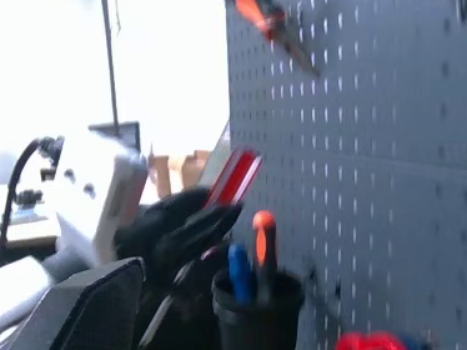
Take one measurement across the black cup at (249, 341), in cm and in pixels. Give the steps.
Actual span: about 6.4 cm
Opposite edges: (221, 341), (295, 341)
Apparent span = 295 - 221 = 74 px
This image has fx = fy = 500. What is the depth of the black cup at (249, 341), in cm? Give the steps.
Distance = focal length * actual span / apparent span = 500 * 6.4 / 74 = 43.2 cm
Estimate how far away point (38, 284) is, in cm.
25.8
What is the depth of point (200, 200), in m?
0.342
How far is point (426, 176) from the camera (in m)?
0.304
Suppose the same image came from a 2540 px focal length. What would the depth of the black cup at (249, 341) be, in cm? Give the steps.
Distance = focal length * actual span / apparent span = 2540 * 6.4 / 74 = 219.7 cm
